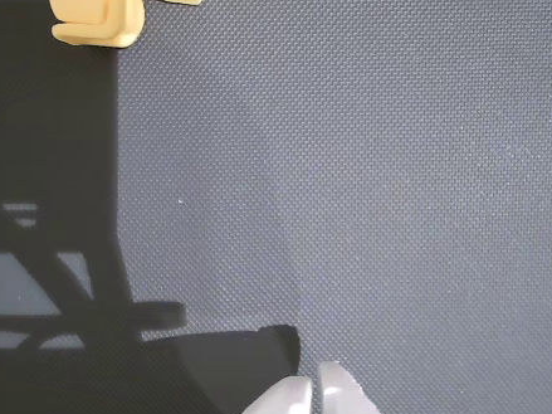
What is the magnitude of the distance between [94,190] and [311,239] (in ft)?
0.142

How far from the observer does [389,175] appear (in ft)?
0.418

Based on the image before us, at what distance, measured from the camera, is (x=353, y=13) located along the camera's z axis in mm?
124

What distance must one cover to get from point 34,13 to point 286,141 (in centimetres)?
5.8

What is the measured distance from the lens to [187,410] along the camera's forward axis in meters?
0.136

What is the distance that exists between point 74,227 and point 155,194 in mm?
18

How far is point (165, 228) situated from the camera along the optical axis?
0.131m

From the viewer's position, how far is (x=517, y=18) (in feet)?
0.400

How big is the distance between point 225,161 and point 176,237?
17 millimetres

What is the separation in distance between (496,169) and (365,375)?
0.048 metres

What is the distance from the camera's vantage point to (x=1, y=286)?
13.5 centimetres

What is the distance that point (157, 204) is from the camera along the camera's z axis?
0.130 metres

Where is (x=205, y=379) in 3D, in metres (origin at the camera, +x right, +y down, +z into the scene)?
(-0.015, 0.035, 0.135)

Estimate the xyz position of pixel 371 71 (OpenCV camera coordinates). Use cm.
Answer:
(1.7, -2.5, 12.5)

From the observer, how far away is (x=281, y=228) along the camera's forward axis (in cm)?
13.0

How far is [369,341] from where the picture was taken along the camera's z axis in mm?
131

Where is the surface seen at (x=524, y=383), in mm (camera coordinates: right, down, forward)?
(50, 36, 130)
